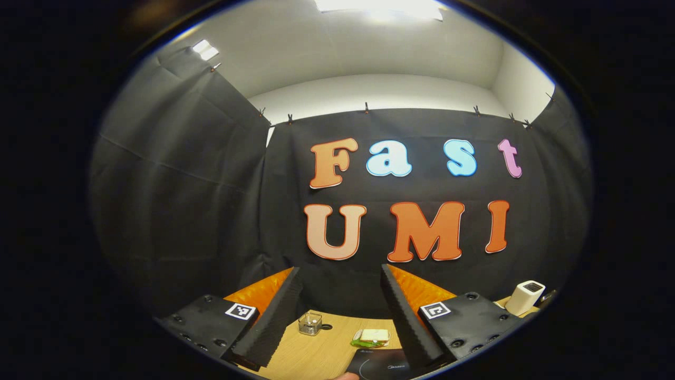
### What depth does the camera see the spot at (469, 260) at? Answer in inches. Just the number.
21

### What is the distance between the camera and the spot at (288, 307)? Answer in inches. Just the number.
4

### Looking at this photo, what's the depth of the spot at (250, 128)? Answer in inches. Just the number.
33

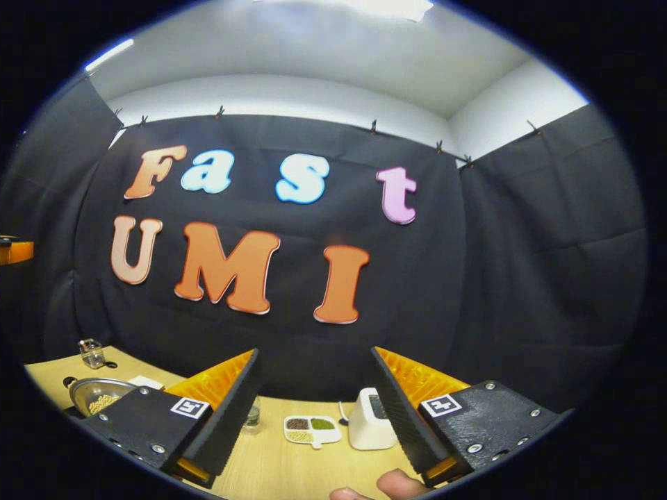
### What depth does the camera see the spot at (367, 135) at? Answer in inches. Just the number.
39

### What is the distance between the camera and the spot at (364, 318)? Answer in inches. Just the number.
29

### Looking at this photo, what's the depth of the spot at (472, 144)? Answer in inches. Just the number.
72

